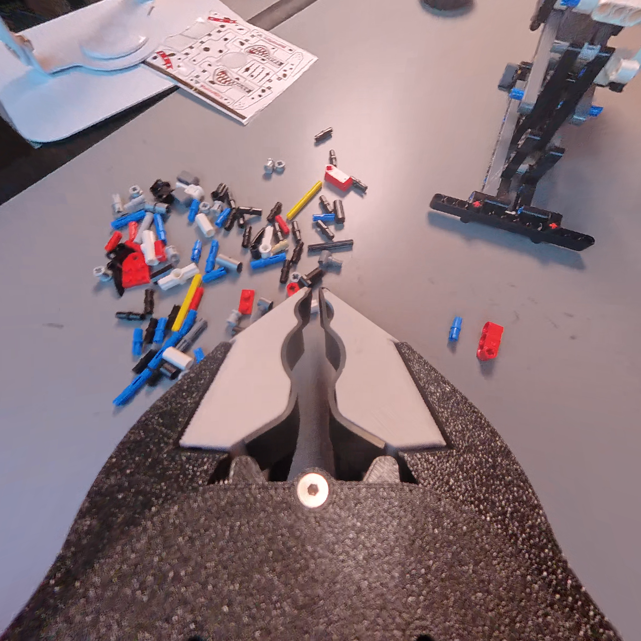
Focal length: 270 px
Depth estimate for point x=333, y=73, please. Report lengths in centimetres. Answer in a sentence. That's 25cm.
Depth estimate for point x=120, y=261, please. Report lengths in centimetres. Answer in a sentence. That's 18cm.
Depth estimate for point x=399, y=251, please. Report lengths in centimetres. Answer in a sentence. That's 18cm.
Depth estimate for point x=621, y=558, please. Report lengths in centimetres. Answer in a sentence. That's 13cm.
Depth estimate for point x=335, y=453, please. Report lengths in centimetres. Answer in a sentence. That's 14cm.
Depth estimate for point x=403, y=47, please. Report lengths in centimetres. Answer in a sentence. That's 26cm.
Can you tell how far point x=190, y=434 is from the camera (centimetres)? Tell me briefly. Roughly 7cm from the viewpoint.
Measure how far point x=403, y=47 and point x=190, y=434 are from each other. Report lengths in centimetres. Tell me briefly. Approximately 36cm.
